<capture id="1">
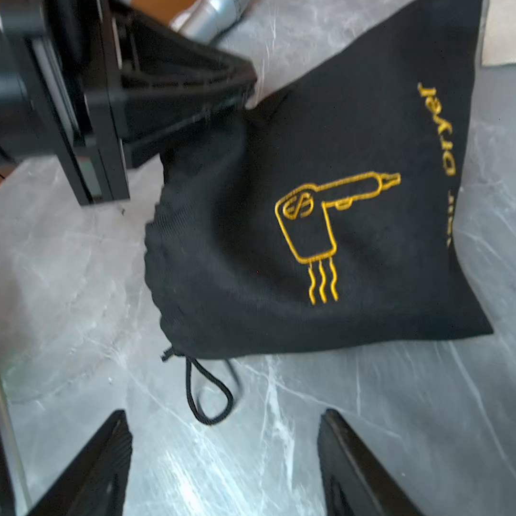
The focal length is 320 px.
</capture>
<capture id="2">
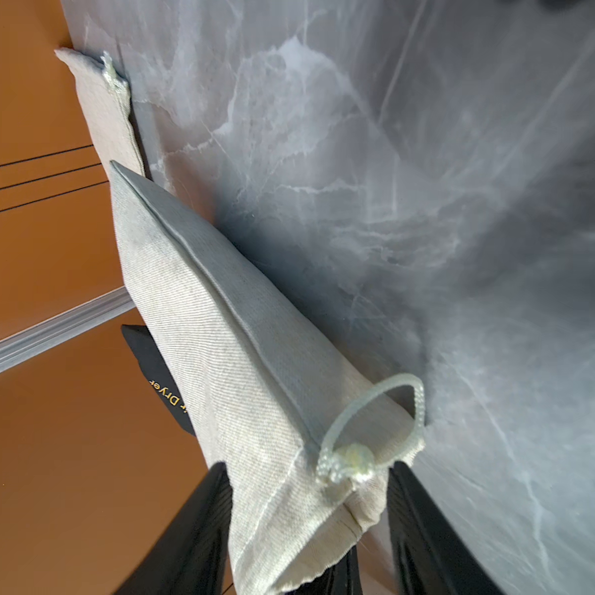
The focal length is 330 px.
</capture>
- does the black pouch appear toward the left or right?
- Left
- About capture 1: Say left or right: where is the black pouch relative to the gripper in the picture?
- Right
